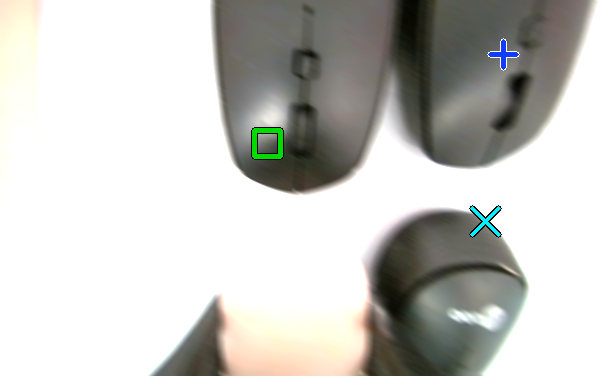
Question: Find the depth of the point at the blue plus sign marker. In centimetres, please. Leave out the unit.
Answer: 6.7

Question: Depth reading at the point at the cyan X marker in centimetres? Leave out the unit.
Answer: 9.3

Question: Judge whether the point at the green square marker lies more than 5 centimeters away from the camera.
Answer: Yes

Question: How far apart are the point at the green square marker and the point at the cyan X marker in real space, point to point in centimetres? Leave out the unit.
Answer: 10.0

